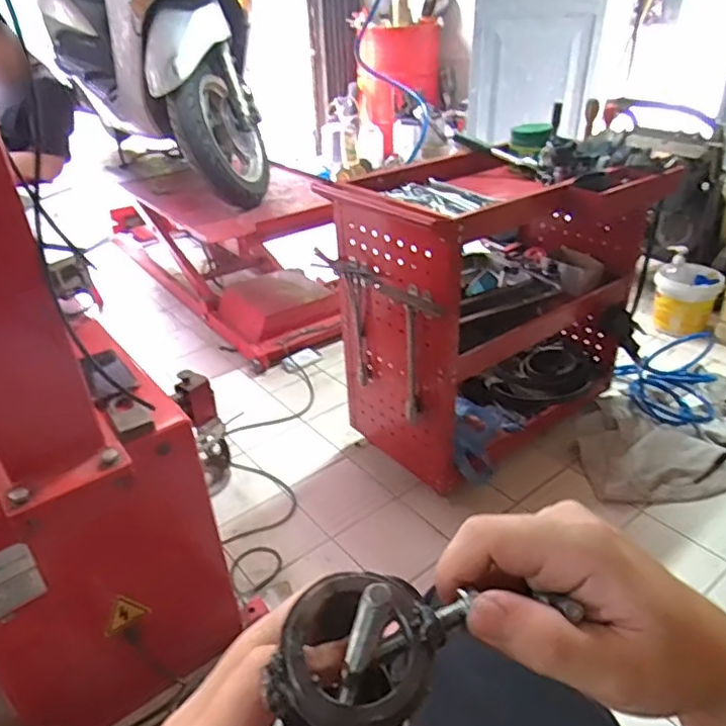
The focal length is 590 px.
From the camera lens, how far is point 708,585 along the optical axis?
132.1 centimetres

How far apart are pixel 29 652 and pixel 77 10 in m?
2.41

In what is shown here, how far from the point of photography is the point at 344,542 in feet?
4.49

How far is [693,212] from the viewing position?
2.13 meters

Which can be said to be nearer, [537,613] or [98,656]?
[537,613]

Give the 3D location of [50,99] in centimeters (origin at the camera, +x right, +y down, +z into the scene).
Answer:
(-119.3, -100.4, 223.8)

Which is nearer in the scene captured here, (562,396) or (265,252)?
(562,396)

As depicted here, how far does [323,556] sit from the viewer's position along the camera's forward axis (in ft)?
4.36

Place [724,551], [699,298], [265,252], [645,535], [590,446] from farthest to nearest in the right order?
[265,252] → [699,298] → [590,446] → [645,535] → [724,551]

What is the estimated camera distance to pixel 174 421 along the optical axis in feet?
2.90

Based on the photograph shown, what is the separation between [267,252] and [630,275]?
1619mm

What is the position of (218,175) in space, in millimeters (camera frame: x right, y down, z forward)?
(-452, -588, 1843)

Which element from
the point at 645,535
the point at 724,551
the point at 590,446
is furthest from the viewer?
the point at 590,446

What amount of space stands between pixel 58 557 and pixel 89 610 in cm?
11.6

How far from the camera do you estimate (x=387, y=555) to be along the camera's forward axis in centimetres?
131.2

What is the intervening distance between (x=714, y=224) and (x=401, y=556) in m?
1.74

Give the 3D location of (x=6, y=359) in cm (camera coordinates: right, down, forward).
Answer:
(-41.7, -0.4, 68.7)

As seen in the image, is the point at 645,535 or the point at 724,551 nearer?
the point at 724,551

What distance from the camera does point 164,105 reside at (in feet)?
5.96

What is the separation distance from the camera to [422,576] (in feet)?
4.03

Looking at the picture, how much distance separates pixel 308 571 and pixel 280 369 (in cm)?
85.8

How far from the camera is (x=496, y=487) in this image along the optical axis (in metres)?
1.48

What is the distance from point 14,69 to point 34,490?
7.034 ft
